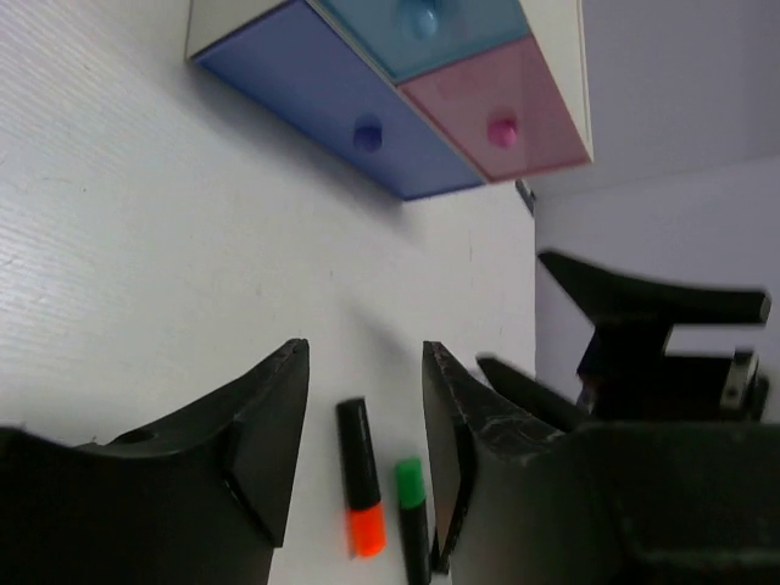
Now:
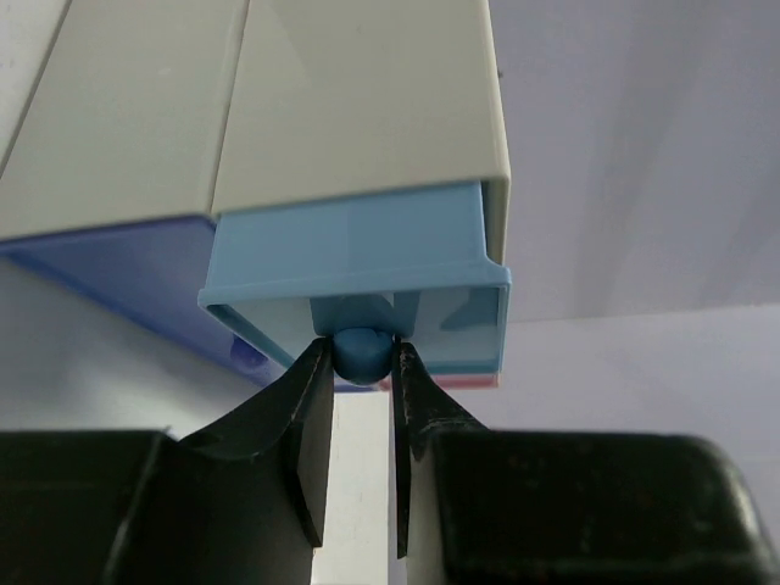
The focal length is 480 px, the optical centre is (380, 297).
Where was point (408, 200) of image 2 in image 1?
out of view
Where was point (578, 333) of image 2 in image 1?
[753, 175]
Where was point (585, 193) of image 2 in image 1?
out of view
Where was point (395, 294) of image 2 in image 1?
out of view
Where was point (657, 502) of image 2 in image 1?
on the gripper
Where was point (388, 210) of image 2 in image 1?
out of view
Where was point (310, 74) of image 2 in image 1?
out of view
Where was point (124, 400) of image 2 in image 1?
[271, 166]
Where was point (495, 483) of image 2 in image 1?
on the gripper
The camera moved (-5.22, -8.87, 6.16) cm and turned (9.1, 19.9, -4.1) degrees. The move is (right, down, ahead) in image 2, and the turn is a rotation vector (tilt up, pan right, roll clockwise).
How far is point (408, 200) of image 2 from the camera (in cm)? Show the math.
In image 1: out of view, so can't triangulate
Estimated depth ~ 12.3 cm
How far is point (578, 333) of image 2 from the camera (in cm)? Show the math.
In image 1: (753, 175)
Lens distortion: small
Corrected for the turn = (753, 175) rotated by (-9.1, -19.9, 4.1) degrees = (534, 284)
Parallax in y = 284 - 333 = -49 px
Pixels from centre = 284 - 297 = -13 px
Depth = (focal length * move down - pixels from centre * move ahead) / parallax = (480 * (-8.87) - (-13) * 6.16) / (-49) = (-4257.6 - (-80.08)) / (-49) = -4177.52 / (-49) = 85.3 cm
